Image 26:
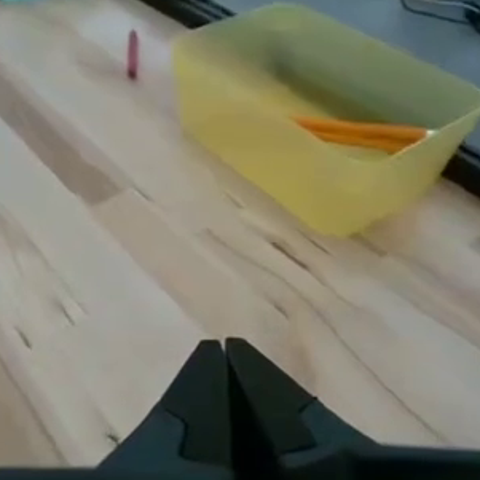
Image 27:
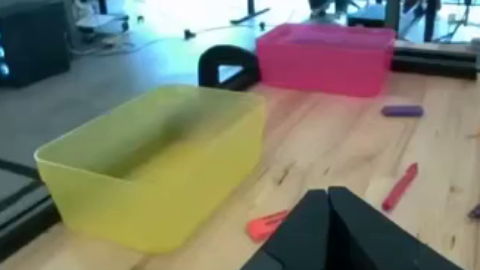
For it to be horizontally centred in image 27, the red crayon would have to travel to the left.
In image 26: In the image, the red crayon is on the left.
